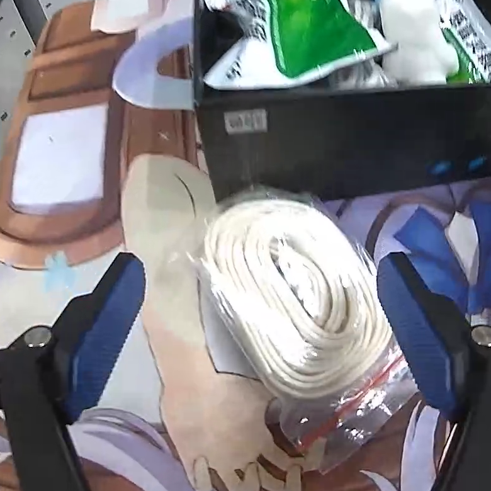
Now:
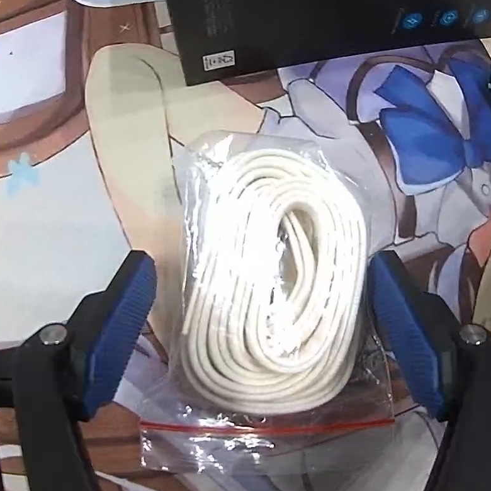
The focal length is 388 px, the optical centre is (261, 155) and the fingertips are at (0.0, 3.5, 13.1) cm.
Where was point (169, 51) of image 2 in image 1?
[203, 172]
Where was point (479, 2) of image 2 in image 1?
out of view
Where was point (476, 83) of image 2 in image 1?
out of view
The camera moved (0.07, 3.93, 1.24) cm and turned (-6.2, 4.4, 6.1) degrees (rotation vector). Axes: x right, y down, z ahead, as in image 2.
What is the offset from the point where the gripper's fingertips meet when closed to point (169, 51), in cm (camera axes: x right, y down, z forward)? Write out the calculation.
In image 1: (203, 172)
Lens distortion: small
Without the rotation = (203, 172) rotated by (6.2, -4.4, -6.1) degrees = (172, 138)
Disparity in y = 138 - 51 = 87 px
Pixels from centre = 138 - 155 = -17 px
Depth = (focal length * move down - pixels from centre * move ahead) / disparity = (388 * 3.93 - (-17) * 1.24) / 87 = (1524.84 - (-21.08)) / 87 = 1545.92 / 87 = 17.8 cm
Right of the camera: about -4.4 cm
Down from the camera: about -4.9 cm
From the fingertips = (right, down, depth) - fingertips = (-4.4, -4.9, 17.8) - (0.0, 3.5, 13.1) = (-4.4, -8.4, 4.7) cm
Would closing now pinch that exact spot? no
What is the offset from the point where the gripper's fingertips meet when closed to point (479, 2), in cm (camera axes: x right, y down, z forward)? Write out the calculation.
In image 1: out of view, so can't triangulate
Estimated depth: about 15.3 cm
Right of the camera: about 10.4 cm
Down from the camera: about -7.3 cm
From the fingertips = (right, down, depth) - fingertips = (10.4, -7.3, 15.3) - (0.0, 3.5, 13.1) = (10.4, -10.8, 2.2) cm
Would closing now pinch that exact spot? no
